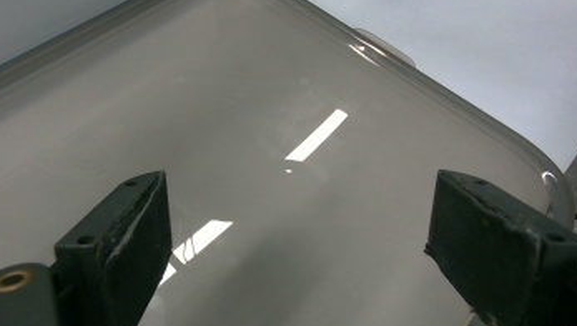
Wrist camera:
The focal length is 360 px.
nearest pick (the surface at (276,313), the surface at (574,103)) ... the surface at (276,313)
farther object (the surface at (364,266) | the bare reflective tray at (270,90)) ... the bare reflective tray at (270,90)
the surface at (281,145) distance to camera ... 168 mm
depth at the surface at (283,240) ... 145 mm
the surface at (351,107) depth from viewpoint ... 184 mm
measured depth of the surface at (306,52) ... 200 mm
